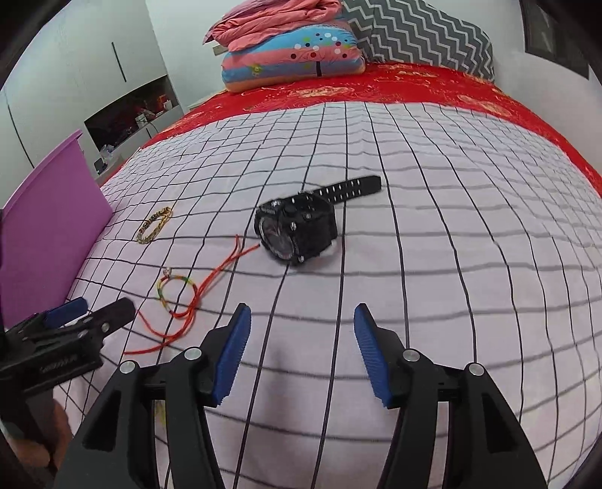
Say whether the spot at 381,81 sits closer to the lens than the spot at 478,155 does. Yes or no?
no

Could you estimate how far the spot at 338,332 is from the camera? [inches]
5.8

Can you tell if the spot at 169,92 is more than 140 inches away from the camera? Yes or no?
no

